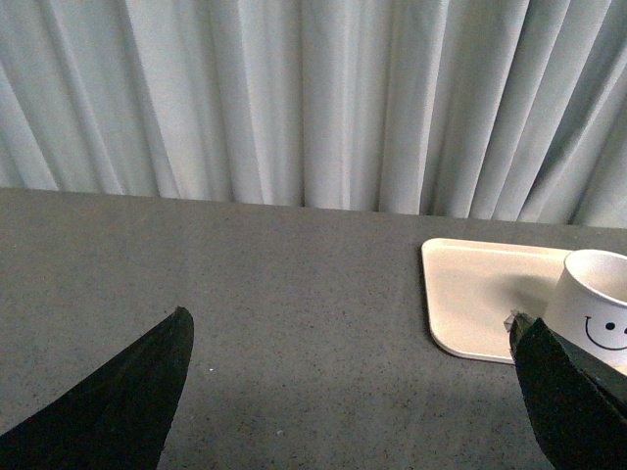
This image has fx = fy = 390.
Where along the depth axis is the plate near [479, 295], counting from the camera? Roughly 49.0cm from the viewpoint.
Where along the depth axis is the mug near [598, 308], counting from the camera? Roughly 35.9cm from the viewpoint.
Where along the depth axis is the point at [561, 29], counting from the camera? Roughly 48.2cm from the viewpoint.
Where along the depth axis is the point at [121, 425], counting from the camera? Roughly 7.0cm from the viewpoint.
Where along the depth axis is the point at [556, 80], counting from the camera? Roughly 51.7cm from the viewpoint.
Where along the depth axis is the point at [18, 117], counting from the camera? Roughly 65.9cm from the viewpoint.
